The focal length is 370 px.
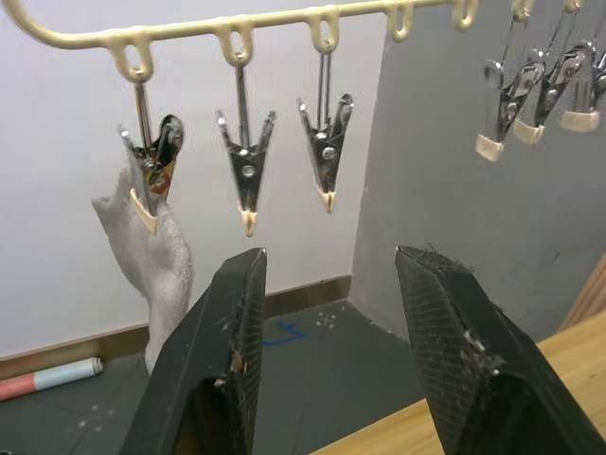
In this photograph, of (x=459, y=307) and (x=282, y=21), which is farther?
(x=282, y=21)

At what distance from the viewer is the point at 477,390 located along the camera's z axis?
61 millimetres

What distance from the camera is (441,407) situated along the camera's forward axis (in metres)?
0.073

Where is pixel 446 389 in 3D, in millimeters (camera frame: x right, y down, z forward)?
(28, 32, 71)

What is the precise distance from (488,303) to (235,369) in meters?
0.048

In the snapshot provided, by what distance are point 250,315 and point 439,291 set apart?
0.038 m

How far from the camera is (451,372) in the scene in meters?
0.069

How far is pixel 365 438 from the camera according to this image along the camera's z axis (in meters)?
0.253

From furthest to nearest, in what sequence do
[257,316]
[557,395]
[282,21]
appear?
[282,21] > [257,316] > [557,395]

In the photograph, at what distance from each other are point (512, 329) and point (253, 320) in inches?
1.91

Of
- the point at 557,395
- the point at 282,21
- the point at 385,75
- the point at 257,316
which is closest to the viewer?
the point at 557,395

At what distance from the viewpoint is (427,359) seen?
3.16 inches

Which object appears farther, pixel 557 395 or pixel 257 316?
pixel 257 316

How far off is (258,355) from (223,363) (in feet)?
0.062

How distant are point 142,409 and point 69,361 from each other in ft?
3.913

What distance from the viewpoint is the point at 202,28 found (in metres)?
0.154

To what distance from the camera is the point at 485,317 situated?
6.7 cm

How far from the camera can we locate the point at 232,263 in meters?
0.087

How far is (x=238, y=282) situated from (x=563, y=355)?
0.355m

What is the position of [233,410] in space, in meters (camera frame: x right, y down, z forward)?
(-0.011, 0.030, 0.059)

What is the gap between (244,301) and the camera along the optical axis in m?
0.073

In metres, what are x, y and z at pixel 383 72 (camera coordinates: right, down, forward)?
(0.204, -0.372, 0.918)
